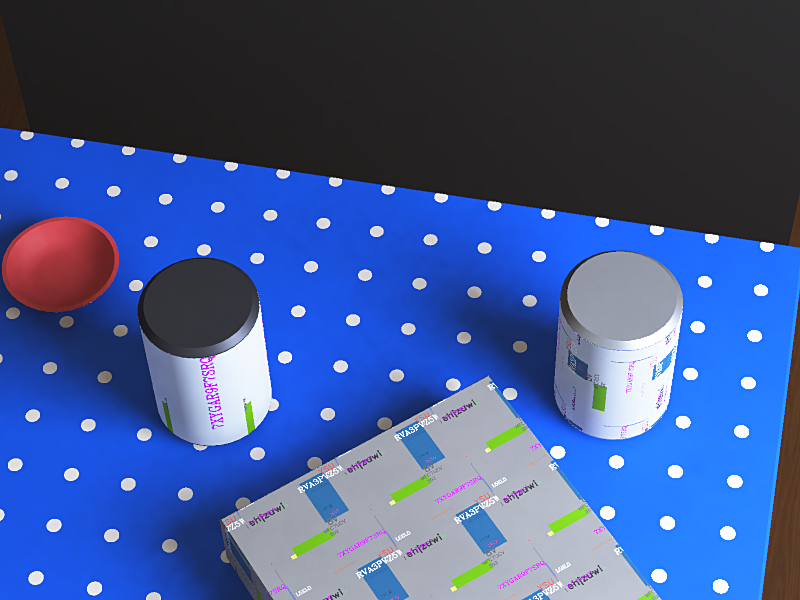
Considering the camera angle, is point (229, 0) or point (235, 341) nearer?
point (235, 341)

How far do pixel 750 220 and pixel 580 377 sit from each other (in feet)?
2.282

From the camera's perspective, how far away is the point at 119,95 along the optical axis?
1.999 metres

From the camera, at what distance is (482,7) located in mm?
1799

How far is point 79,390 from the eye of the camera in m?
1.383

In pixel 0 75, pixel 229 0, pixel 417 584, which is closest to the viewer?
pixel 417 584

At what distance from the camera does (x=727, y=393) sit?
137.1 centimetres

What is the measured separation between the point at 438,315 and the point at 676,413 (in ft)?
0.560

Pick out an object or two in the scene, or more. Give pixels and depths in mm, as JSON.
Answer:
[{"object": "bowl", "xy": [60, 264], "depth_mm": 1437}]

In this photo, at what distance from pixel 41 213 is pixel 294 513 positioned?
12.90 inches

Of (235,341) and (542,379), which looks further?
(542,379)

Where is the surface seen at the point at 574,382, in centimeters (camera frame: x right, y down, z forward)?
(10.8, 5.1, 131.5)

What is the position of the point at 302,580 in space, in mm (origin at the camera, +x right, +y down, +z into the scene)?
(-57, 164, 1246)

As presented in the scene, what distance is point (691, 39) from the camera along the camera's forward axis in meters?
1.778

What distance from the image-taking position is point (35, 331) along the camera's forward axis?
1.411 m

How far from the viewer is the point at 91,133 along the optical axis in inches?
80.98

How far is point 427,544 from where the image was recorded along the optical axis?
125.8 cm

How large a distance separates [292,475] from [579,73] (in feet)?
2.054
